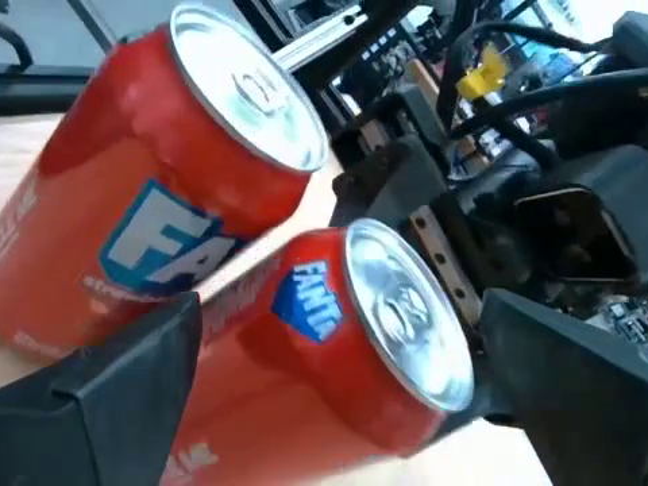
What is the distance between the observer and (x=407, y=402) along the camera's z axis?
102 mm

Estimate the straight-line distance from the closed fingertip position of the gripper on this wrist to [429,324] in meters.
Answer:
0.028

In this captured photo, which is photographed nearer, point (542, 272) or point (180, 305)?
point (180, 305)

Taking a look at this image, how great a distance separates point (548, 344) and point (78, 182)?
0.113 m

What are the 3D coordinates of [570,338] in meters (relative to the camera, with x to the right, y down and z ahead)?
(0.044, 0.017, 0.081)

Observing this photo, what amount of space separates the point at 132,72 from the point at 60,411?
7.3 cm

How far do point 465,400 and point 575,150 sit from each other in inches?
6.44

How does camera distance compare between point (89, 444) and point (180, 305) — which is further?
point (180, 305)

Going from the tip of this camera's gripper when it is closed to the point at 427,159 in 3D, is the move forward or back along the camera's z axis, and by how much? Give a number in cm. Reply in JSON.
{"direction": "forward", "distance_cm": 7.7}

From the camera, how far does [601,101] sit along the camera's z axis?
8.28 inches

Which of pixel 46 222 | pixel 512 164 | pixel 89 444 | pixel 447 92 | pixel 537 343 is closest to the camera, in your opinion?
pixel 89 444

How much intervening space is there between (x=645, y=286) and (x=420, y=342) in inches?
4.45

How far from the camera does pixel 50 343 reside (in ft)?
0.466

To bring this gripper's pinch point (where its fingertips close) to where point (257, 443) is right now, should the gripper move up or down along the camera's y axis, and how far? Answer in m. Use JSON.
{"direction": "down", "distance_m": 0.034}

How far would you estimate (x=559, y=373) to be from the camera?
8.4 cm

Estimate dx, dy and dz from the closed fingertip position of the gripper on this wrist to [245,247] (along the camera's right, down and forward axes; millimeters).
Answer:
(-26, -17, 16)

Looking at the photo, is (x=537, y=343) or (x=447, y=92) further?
(x=447, y=92)

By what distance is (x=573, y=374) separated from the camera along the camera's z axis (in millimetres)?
81

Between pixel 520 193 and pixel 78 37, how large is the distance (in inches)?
10.19

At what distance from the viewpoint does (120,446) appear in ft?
0.223

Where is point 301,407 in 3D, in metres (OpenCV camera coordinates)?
(-0.005, 0.039, 0.105)

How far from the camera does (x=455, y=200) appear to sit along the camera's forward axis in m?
0.208

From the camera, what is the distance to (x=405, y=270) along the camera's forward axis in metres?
0.128

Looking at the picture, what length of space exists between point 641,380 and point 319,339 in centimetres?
5.8

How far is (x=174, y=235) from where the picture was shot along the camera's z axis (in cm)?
11.0

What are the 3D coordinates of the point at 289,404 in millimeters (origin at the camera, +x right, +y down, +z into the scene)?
(-8, 39, 106)

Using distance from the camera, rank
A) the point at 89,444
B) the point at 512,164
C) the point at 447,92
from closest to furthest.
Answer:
the point at 89,444 → the point at 447,92 → the point at 512,164
